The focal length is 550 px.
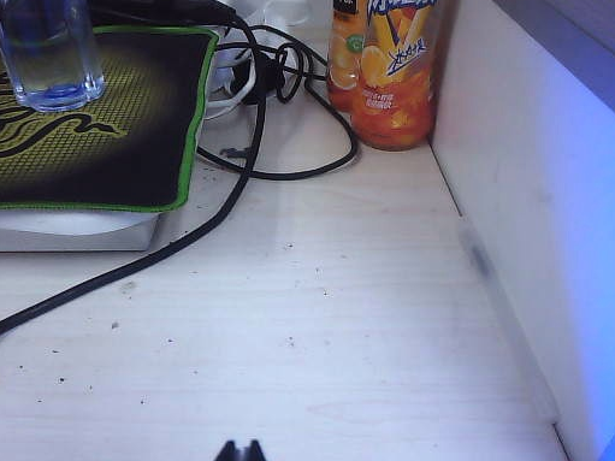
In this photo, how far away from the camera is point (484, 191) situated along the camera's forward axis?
0.34m

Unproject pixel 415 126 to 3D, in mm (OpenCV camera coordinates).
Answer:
(85, -81, 433)

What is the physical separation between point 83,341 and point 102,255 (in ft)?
0.22

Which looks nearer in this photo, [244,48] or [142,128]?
[142,128]

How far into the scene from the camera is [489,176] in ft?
1.09

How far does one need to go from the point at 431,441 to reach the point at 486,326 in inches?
3.12

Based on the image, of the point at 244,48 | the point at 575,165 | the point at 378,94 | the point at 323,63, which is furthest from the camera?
the point at 323,63

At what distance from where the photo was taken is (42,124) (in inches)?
12.94

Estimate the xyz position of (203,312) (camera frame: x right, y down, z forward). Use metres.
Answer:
(-0.057, 0.045, 0.300)

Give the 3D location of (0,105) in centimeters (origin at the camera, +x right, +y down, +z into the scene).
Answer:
(-19.9, -8.1, 35.0)

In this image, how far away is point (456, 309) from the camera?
1.003 feet

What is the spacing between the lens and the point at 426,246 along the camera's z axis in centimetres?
34.9

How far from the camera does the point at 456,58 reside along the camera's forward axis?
390mm

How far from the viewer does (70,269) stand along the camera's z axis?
324 millimetres

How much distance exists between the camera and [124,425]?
24.4 centimetres

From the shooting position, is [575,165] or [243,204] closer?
[575,165]

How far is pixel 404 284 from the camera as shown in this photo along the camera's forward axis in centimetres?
32.1

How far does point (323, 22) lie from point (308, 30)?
5.3 cm

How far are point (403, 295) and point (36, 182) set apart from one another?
0.679 ft

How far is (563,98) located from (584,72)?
17mm

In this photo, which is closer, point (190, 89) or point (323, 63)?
point (190, 89)

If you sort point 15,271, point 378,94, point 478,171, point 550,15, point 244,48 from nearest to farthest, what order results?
1. point 550,15
2. point 15,271
3. point 478,171
4. point 378,94
5. point 244,48

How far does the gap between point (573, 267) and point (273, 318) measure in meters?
0.15
